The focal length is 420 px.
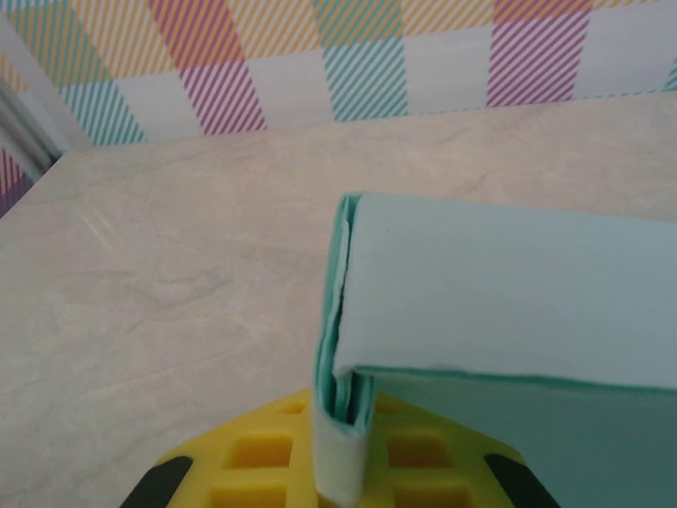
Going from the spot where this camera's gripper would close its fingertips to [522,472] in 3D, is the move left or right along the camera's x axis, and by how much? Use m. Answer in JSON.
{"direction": "right", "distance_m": 0.026}

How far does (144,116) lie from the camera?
1.751 ft

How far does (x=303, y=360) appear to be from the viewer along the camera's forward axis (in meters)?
0.280

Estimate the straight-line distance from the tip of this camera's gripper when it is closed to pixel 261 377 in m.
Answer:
0.197

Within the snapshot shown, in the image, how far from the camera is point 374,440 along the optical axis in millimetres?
68

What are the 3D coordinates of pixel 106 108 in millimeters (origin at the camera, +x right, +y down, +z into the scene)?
(-293, -190, 532)

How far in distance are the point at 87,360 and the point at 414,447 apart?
32.0 centimetres

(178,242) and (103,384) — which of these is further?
(178,242)

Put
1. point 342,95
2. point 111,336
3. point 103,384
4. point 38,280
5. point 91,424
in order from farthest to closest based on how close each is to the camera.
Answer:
point 342,95
point 38,280
point 111,336
point 103,384
point 91,424

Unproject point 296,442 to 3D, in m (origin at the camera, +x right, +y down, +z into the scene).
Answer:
(-0.006, 0.031, 0.069)

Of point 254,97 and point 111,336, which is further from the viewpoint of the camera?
point 254,97

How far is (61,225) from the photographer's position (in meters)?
0.447

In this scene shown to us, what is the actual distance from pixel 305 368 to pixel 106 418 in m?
0.140

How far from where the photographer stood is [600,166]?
355 mm

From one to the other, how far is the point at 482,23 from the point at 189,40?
0.310 meters

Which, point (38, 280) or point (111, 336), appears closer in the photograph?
point (111, 336)

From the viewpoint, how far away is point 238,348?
29.7 centimetres

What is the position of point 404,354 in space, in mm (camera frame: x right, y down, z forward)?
(11, 14, 61)

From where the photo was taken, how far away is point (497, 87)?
0.448 metres

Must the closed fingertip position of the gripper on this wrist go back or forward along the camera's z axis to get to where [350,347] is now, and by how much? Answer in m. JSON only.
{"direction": "back", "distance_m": 0.032}

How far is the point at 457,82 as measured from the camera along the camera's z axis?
45.0 cm

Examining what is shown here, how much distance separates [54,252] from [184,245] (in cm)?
14.8

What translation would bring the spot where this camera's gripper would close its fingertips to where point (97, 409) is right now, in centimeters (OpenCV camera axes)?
(-16.3, 7.1, 19.2)

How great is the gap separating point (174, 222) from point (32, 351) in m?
0.161

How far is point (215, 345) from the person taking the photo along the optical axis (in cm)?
30.3

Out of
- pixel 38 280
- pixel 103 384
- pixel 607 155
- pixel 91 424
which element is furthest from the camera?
pixel 38 280

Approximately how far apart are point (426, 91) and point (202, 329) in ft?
1.138
